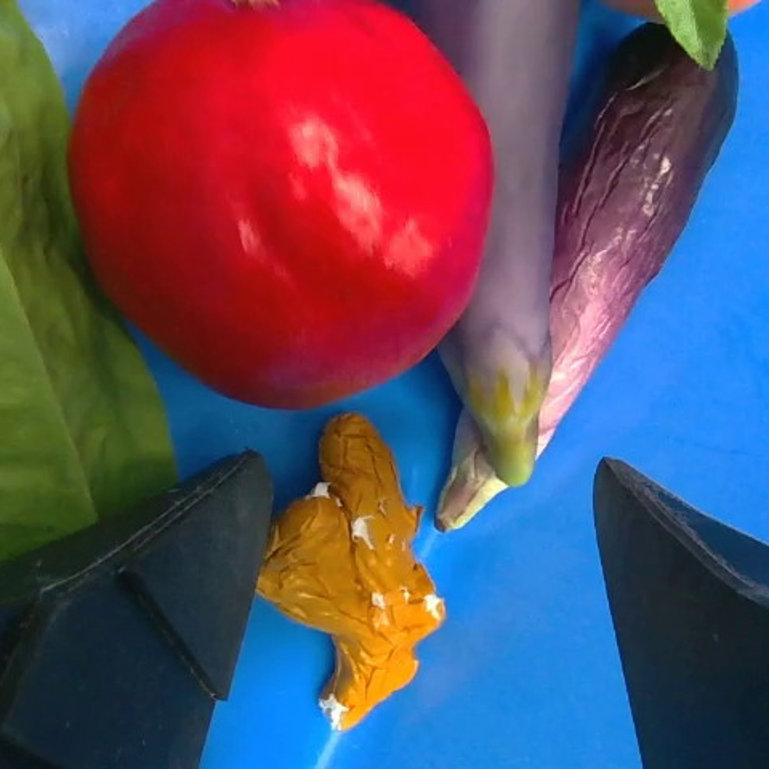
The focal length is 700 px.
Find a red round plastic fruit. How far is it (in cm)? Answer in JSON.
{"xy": [282, 148], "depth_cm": 9.9}
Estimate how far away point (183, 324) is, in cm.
11.1
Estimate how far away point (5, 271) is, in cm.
9.3
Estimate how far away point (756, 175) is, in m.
0.20
